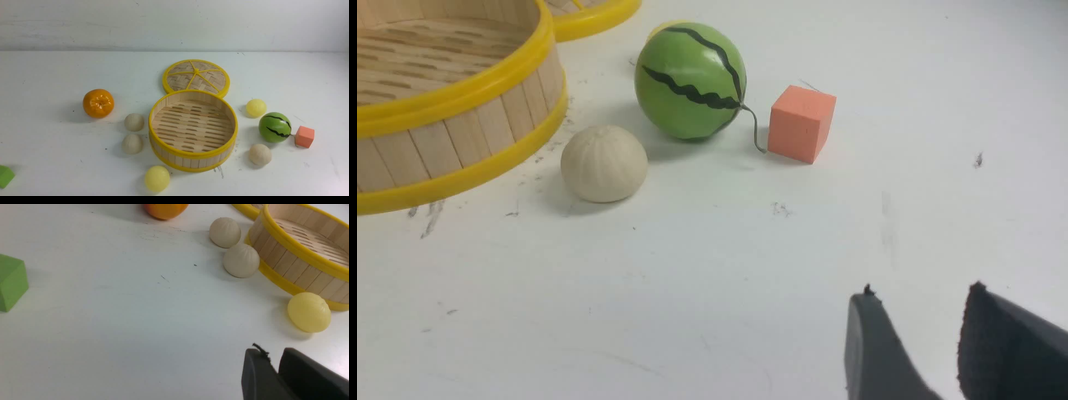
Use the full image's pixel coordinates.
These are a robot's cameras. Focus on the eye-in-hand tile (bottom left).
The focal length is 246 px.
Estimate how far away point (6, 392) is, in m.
0.175
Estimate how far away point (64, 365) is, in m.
0.200
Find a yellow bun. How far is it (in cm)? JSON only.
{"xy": [309, 312], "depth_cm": 29.7}
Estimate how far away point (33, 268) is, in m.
0.259
